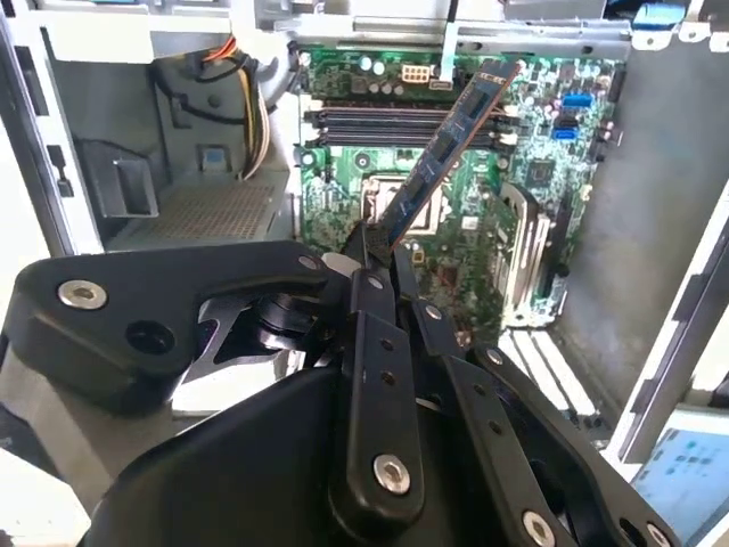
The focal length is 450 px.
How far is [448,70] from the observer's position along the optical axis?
1.021ft

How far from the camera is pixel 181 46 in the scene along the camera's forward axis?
207mm

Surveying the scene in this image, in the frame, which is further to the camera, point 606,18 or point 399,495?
point 606,18

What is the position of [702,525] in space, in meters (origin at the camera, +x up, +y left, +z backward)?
(-0.336, -0.450, -0.593)

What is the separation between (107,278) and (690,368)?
31.8cm

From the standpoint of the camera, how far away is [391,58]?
12.79 inches

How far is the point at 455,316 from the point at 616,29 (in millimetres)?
266

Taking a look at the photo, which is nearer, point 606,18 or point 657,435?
point 606,18

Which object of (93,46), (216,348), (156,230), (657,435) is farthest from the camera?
(657,435)

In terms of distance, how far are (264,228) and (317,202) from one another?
114mm

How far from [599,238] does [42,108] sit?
0.382 metres

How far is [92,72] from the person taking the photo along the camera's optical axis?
23.0 centimetres

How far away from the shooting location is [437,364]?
0.317 feet

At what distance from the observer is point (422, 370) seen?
0.102 metres

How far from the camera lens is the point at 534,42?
1.095ft

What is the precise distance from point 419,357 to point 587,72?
12.60 inches

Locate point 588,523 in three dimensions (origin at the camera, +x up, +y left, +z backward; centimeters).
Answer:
(-4.3, -3.8, -7.6)

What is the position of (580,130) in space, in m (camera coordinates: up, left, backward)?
(0.113, -0.173, -0.356)

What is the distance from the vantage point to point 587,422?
0.347m

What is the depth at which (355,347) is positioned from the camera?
8.6 centimetres

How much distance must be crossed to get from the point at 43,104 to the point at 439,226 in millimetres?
287

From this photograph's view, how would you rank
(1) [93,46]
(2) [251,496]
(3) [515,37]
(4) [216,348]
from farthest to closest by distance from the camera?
(3) [515,37], (1) [93,46], (4) [216,348], (2) [251,496]

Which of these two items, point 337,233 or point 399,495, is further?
point 337,233
